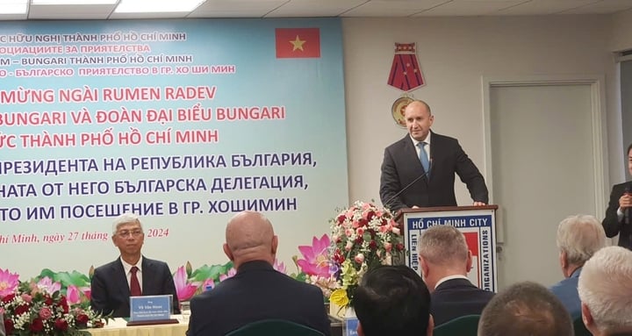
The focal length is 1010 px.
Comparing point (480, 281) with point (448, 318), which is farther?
point (480, 281)

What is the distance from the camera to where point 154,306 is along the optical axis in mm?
5461

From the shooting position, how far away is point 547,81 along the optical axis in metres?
8.67

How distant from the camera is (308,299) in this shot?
364 cm

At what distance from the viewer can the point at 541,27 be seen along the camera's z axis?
8672 mm

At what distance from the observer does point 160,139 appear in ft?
25.8

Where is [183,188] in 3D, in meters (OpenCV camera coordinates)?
(-1.03, 0.16, 7.88)

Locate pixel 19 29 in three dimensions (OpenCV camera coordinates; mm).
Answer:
(-2253, -1055, 7660)

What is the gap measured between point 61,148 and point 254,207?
5.13ft

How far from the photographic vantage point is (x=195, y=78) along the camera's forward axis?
26.1 ft

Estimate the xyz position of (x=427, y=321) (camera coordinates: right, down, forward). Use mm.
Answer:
(286, 396, 2596)

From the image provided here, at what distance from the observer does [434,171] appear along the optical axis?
6.74 metres

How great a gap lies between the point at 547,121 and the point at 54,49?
418 cm

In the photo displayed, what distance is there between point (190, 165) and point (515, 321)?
599 cm

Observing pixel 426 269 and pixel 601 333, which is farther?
pixel 426 269

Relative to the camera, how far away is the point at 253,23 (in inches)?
317

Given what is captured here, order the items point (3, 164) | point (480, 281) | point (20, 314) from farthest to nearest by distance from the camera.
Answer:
point (3, 164), point (480, 281), point (20, 314)

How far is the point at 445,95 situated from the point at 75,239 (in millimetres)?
3224

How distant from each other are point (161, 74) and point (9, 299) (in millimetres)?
3409

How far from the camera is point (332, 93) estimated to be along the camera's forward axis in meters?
8.14

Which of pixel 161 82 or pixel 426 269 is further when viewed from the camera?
pixel 161 82

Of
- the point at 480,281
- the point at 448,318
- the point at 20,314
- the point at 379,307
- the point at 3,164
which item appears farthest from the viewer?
the point at 3,164

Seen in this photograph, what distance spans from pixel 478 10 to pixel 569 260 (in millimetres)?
4338
